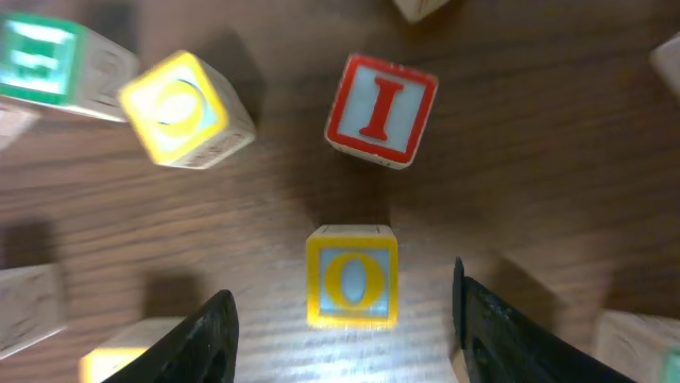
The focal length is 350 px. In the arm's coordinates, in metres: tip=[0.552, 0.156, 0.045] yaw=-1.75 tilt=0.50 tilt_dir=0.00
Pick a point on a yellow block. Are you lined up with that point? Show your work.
Yellow block: pixel (353, 259)
Going straight down, the gripper lands at: (340, 301)
Error right in the picture ≈ 0.004 m
Error up in the picture ≈ 0.014 m
Picture right, in the arm's axes = (cos(yaw), sin(yaw)) = (cos(-1.75), sin(-1.75)) = (-0.178, -0.984)
Picture up, in the arm's axes = (-sin(yaw), cos(yaw)) = (0.984, -0.178)
Move = error right × picture right + error up × picture up = 0.004 × (-0.178, -0.984) + 0.014 × (0.984, -0.178) = (0.013, -0.006) m
Target = tip + move = (0.552, 0.156) + (0.013, -0.006) = (0.565, 0.150) m
Length of the move = √(0.013² + (-0.006)²) = 0.014 m
Lined up (within 0.02 m)? 0.014 < 0.02, so yes
